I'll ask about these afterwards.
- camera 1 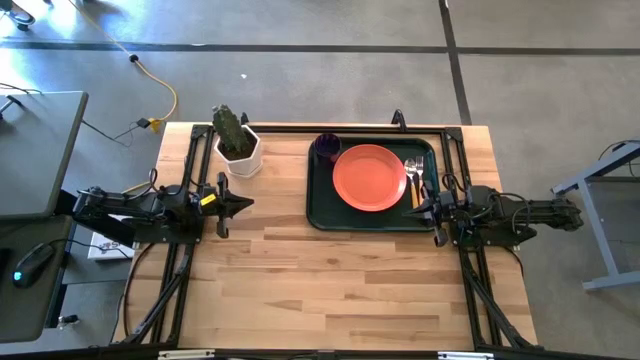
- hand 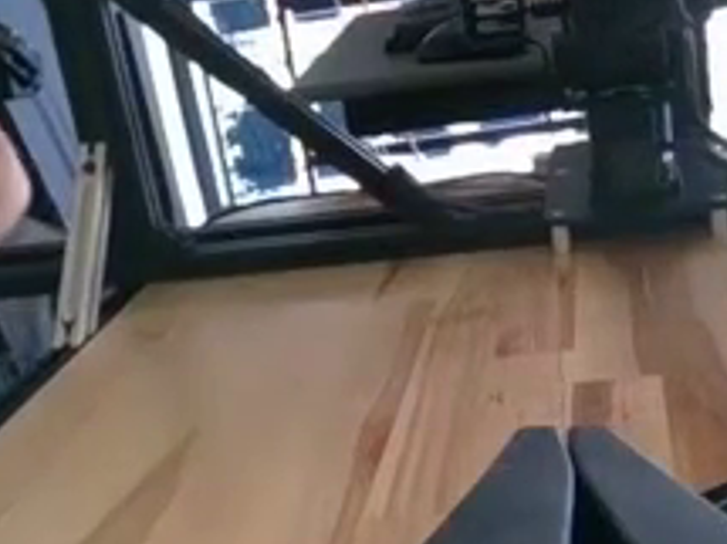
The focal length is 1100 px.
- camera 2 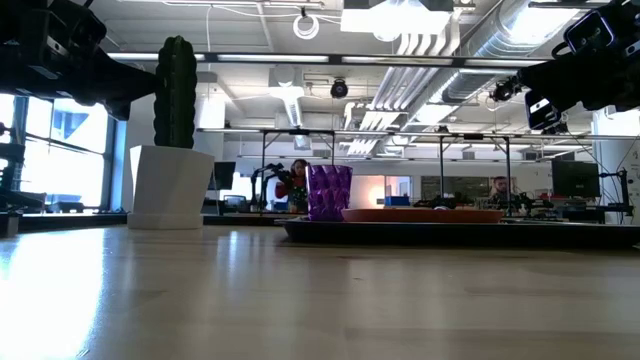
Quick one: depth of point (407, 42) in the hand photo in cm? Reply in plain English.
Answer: I'd say 129.5 centimeters.
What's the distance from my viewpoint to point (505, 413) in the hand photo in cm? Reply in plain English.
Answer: About 53.4 centimeters.
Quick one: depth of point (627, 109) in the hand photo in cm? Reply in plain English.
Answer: Roughly 72.8 centimeters.
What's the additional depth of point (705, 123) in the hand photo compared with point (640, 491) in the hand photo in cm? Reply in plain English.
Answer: 65.5 centimeters, approximately.
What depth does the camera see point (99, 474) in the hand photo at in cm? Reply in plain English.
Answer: I'd estimate 55.0 centimeters.
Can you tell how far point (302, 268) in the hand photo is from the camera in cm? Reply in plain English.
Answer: The camera is 80.1 centimeters from point (302, 268) in the hand photo.
